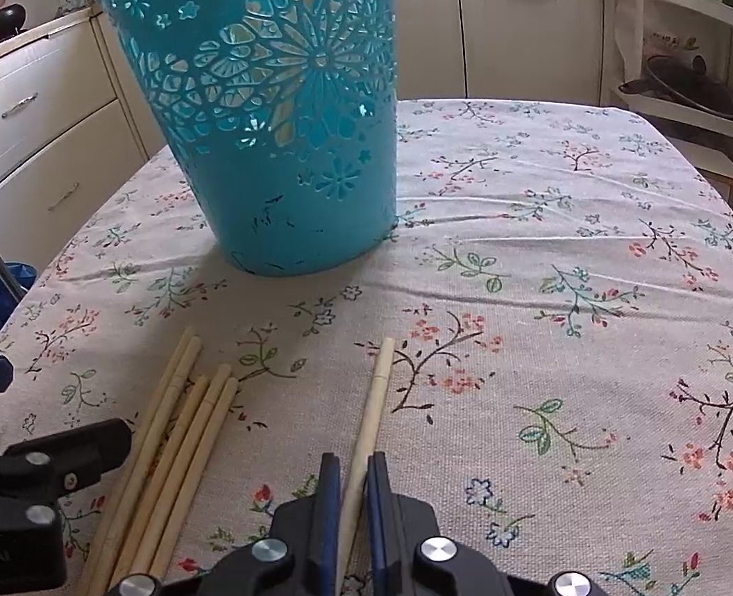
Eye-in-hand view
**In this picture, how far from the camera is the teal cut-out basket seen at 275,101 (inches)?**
roughly 5.8 inches

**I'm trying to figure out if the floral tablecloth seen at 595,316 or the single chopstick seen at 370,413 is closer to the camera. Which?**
the single chopstick

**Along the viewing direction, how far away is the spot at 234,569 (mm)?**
roughly 63 millimeters

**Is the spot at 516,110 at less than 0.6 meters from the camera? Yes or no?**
yes

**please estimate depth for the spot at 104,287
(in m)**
roughly 0.229 meters

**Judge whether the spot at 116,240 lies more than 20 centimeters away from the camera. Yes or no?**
yes

